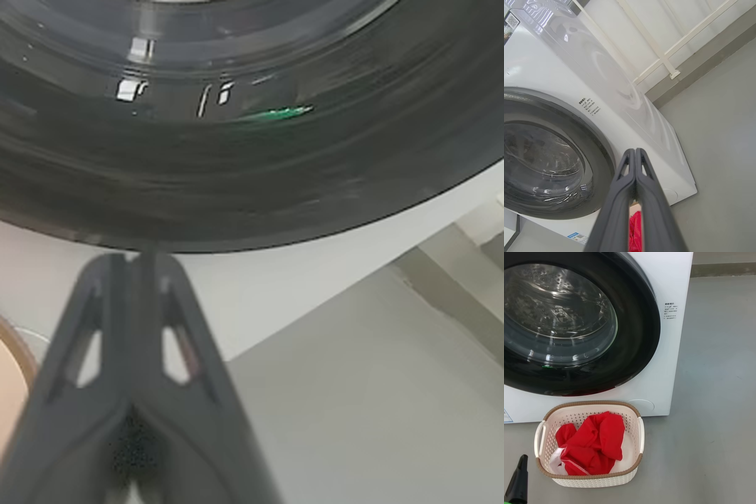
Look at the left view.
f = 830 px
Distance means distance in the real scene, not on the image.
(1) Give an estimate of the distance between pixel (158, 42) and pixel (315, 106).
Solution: 9 cm
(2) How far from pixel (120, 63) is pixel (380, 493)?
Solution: 82 cm
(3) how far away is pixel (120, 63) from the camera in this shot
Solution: 44 cm
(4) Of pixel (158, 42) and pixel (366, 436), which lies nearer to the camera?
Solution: pixel (158, 42)
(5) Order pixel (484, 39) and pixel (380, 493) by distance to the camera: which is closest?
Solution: pixel (484, 39)
